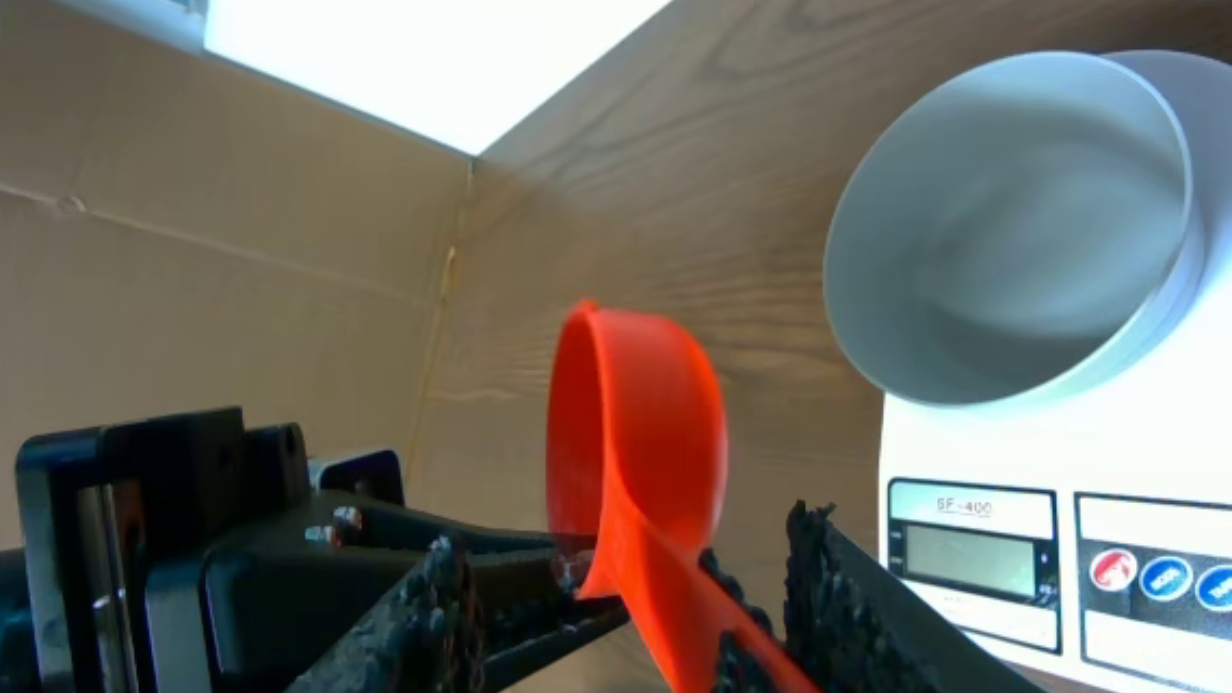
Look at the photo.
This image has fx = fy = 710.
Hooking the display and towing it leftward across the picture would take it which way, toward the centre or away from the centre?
toward the centre

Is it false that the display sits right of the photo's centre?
no

